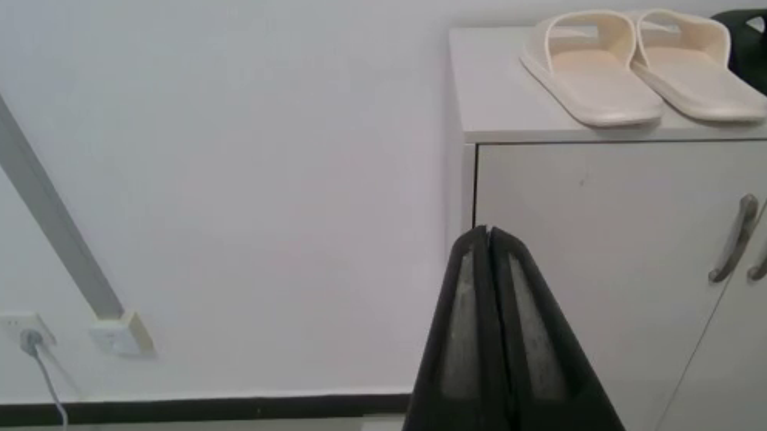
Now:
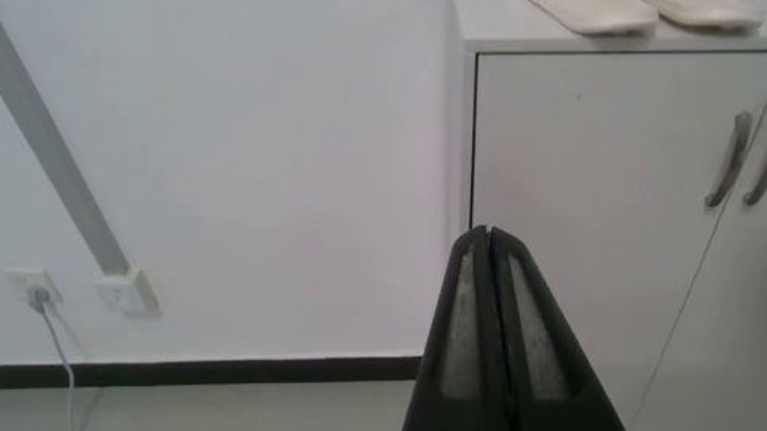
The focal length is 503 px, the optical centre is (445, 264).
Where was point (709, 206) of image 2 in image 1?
[713, 281]
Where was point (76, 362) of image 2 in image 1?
[70, 401]
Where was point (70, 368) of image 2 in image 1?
[62, 407]
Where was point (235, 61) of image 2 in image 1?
[230, 114]
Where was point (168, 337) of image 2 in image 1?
[164, 376]
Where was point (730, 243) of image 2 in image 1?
[734, 313]
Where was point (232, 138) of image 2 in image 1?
[227, 188]
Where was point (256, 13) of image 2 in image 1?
[252, 67]
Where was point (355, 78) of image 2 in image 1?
[352, 130]
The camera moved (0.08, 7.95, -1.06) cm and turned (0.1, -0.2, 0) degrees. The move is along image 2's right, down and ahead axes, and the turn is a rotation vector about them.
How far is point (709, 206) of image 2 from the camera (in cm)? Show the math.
Same point in image 1: (713, 281)
Lens distortion: small
With the camera's turn undone = (713, 281) rotated by (-0.1, 0.2, 0) degrees = (715, 282)
Parallax in y = 282 − 206 = 76 px
Pixels from centre = 282 − 264 = 18 px
Depth = (focal length × move down − pixels from centre × move ahead) / parallax = (503 × 7.95 − 18 × (-1.06)) / 76 = (3998.85 − (-19.08)) / 76 = 4017.93 / 76 = 52.9 cm
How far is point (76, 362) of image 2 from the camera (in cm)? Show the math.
Same point in image 1: (70, 401)
Lens distortion: small
With the camera's turn undone = (70, 401) rotated by (-0.1, 0.2, 0) degrees = (73, 402)
Parallax in y = 402 − 362 = 40 px
Pixels from centre = 402 − 264 = 138 px
Depth = (focal length × move down − pixels from centre × move ahead) / parallax = (503 × 7.95 − 138 × (-1.06)) / 40 = (3998.85 − (-146.28)) / 40 = 4145.13 / 40 = 103.6 cm
